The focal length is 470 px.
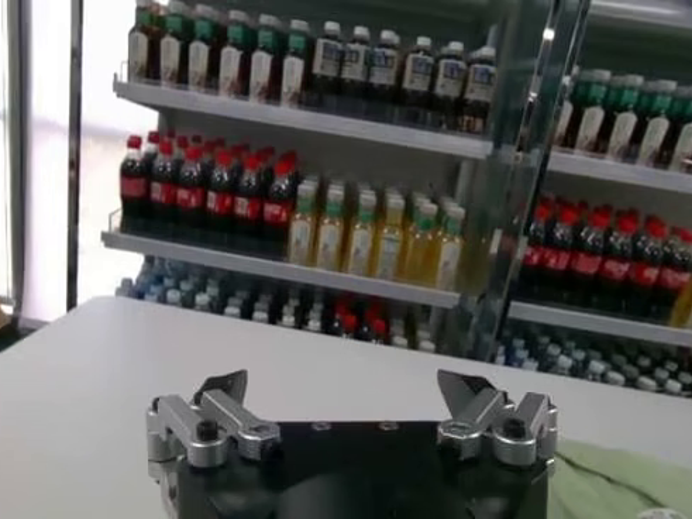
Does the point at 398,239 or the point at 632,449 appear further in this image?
the point at 398,239

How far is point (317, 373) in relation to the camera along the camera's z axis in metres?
0.51

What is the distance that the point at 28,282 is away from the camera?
1868mm

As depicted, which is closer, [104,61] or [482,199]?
[482,199]

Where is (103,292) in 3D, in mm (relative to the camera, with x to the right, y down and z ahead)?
(-974, 132, 1800)

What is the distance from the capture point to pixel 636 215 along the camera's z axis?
1.31 meters

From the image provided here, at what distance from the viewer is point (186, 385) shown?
1.451ft

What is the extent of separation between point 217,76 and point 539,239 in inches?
33.75

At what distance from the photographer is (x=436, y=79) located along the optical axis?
3.591ft

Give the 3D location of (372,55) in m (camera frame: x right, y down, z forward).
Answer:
(0.059, -0.463, 1.068)

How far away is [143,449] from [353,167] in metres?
1.17

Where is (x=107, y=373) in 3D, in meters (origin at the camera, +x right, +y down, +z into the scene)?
(-0.233, 0.111, 0.437)

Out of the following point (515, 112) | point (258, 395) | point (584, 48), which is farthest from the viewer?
point (584, 48)

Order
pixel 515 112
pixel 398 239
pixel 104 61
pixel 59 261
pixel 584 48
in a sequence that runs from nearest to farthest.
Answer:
pixel 515 112 < pixel 398 239 < pixel 584 48 < pixel 104 61 < pixel 59 261

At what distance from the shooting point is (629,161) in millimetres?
1134

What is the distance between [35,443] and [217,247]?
82.7 cm

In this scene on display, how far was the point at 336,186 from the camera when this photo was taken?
1.18 metres

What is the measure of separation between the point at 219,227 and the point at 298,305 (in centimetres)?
31.4

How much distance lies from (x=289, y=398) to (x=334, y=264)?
0.70 m

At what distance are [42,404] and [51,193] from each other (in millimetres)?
1715

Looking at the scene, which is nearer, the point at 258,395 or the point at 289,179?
the point at 258,395

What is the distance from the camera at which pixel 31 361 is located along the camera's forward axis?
42.7 cm

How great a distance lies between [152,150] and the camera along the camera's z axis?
112.8 centimetres
